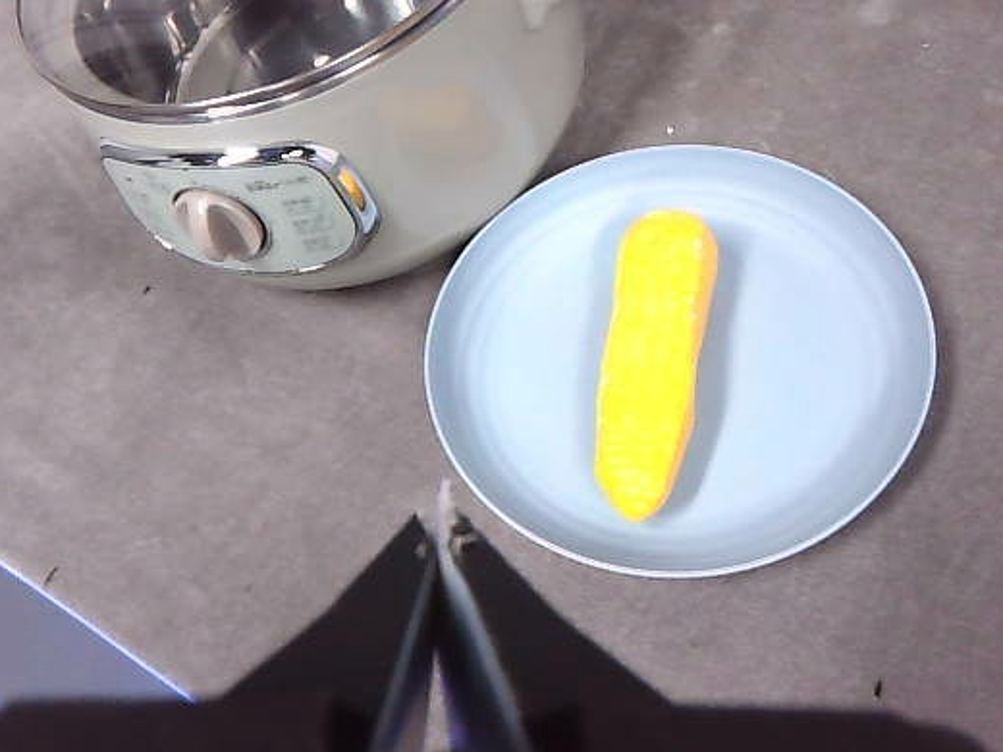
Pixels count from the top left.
How far is the corn at pixel (656, 367) to the plate at pixel (830, 274), in mm? Leave out the unit.
96
Quick check: width of the corn, in mm? Leave out the unit.
36
Can you estimate how long the corn is, in mm? Leave out the unit.
131
